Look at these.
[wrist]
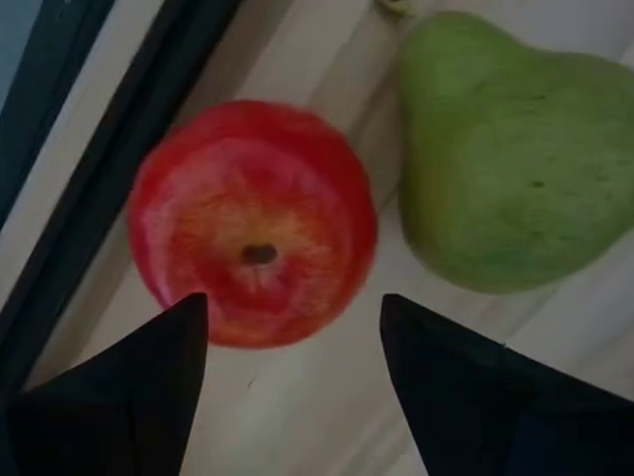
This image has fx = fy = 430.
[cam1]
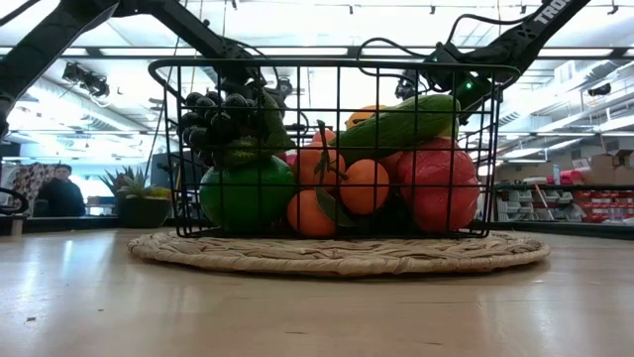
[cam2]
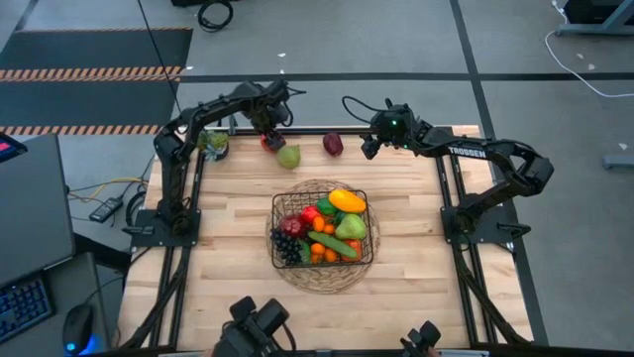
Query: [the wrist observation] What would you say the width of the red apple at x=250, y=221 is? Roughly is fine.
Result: roughly 68mm
